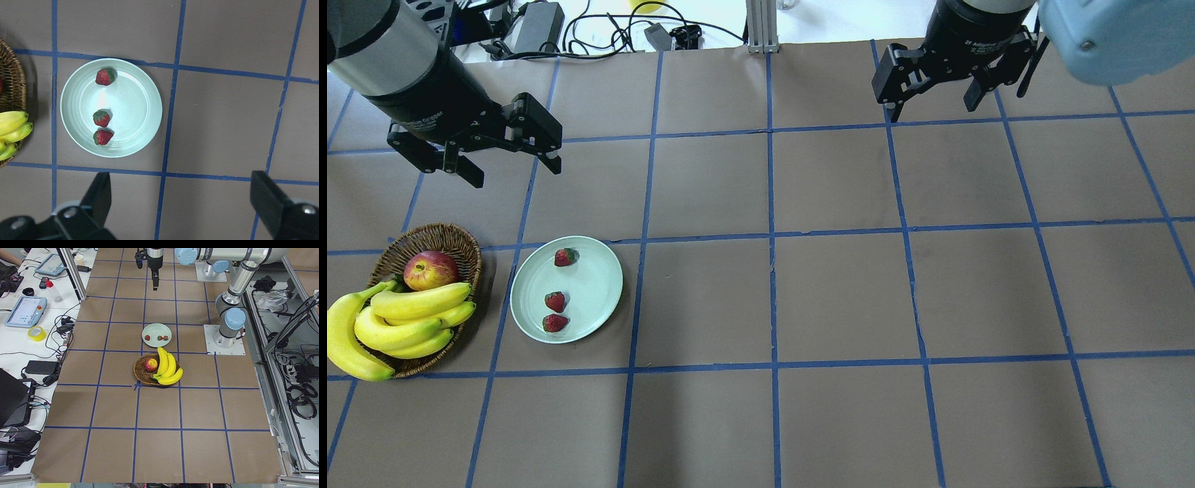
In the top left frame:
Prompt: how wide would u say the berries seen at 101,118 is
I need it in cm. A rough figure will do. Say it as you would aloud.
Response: Three centimetres.

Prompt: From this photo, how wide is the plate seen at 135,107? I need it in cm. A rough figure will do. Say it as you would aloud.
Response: Twenty centimetres.

